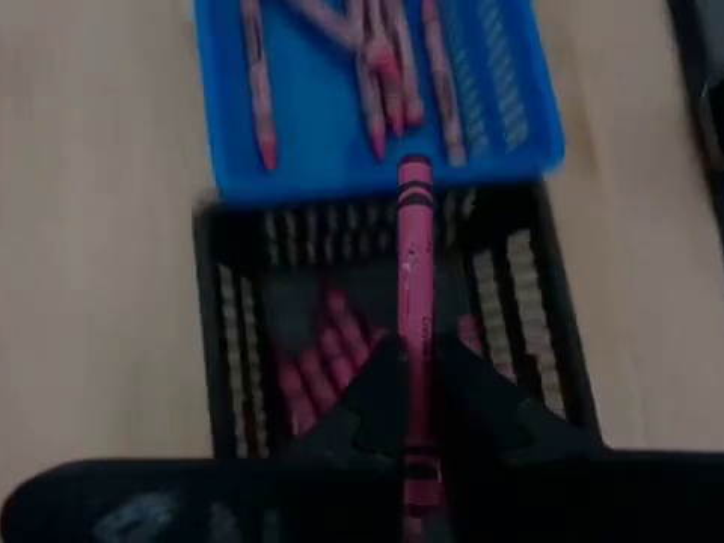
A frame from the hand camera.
**I'd like the distance from the camera to the magenta crayon at pixel (x=415, y=272). (Unit: cm) Number only.**
10.4

**Along the viewing direction, how far away is point (x=68, y=228) (cm)? Number only.**
19.2

**Give the depth of point (x=408, y=55) relative to the camera. (Unit: cm) Number only.**
21.4

**For this image, determine the depth of point (x=572, y=365). (Unit: cm) Number only.**
15.2

**Depth estimate for point (x=9, y=29), please. (Unit: cm) Number only.**
20.5

**How far into the scene is point (x=187, y=49), counting from the camera (cm)? Number only.**
21.3

**Say the depth of point (x=412, y=397). (Unit: cm) Number only.**
9.1

